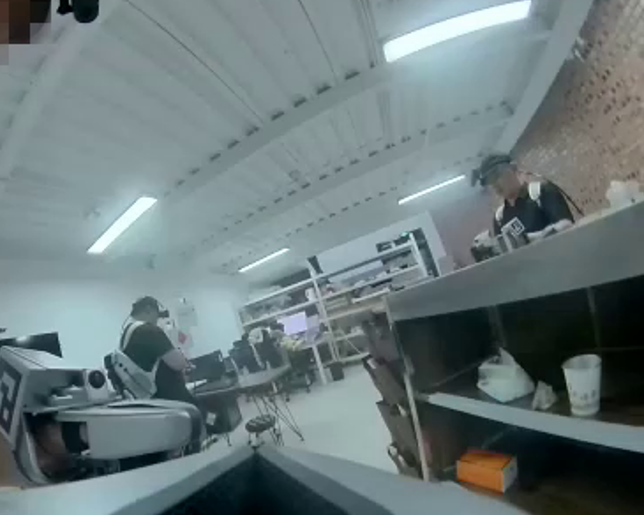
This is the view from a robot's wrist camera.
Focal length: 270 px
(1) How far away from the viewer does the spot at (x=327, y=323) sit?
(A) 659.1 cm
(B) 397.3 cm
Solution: B
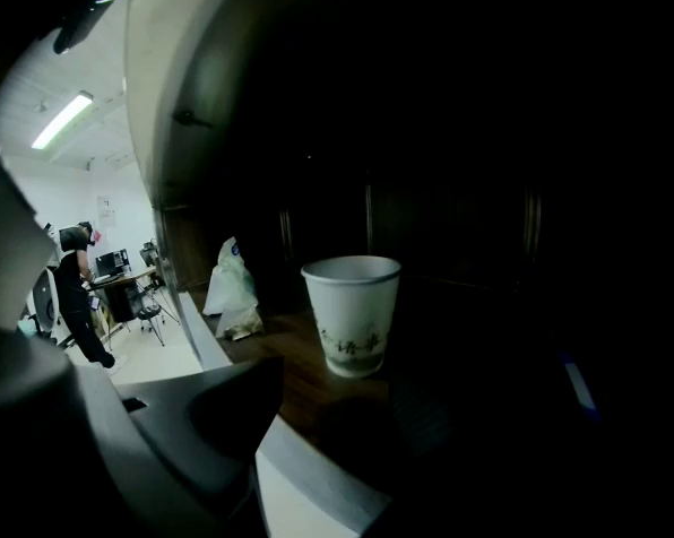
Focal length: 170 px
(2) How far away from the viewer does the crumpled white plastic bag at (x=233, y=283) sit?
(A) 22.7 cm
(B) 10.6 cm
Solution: A
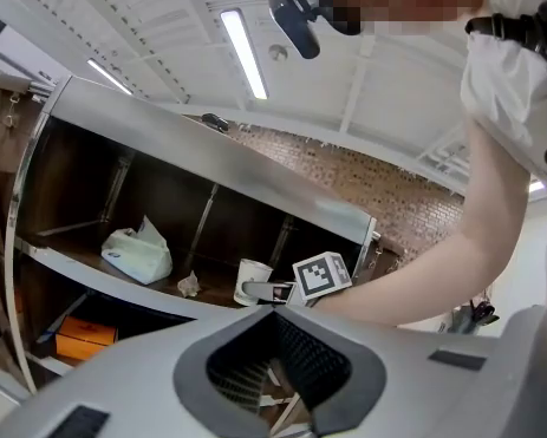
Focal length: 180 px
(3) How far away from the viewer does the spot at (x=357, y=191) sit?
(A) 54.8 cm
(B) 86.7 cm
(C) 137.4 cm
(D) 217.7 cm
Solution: D
